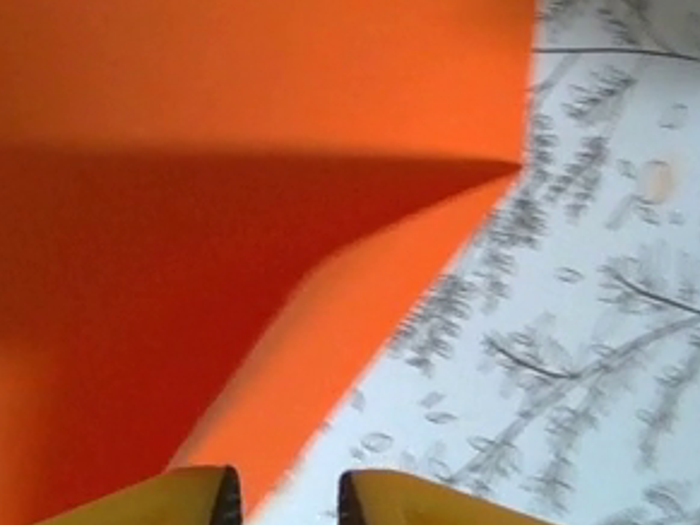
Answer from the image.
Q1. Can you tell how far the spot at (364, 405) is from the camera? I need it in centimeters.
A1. Somewhere near 15.9 centimeters.

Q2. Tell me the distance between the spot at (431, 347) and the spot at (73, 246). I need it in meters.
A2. Just about 0.070 meters.

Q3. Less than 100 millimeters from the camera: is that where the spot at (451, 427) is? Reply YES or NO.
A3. NO

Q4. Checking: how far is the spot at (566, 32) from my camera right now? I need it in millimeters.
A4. Depth: 166 millimeters.

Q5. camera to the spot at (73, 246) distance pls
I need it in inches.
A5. Depth: 4.7 inches.

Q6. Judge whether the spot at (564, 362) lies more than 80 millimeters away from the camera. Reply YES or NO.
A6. YES

